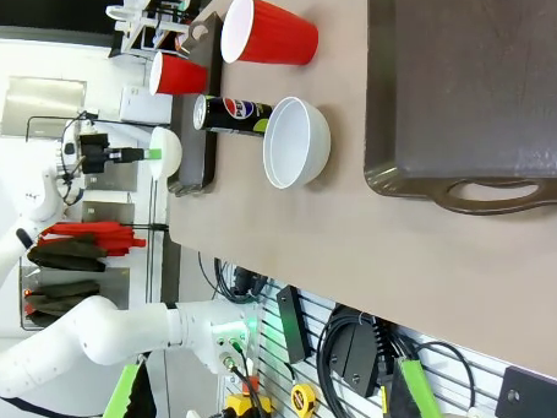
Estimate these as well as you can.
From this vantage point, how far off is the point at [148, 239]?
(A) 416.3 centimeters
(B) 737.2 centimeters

A

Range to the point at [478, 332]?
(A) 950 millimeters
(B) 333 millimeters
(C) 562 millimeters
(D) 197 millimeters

B

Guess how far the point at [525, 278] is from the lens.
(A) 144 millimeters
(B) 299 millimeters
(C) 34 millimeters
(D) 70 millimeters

B

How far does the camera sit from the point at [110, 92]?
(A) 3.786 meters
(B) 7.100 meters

A

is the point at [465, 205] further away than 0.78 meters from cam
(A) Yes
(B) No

B

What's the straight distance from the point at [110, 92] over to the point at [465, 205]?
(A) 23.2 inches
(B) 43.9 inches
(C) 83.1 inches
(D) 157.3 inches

D

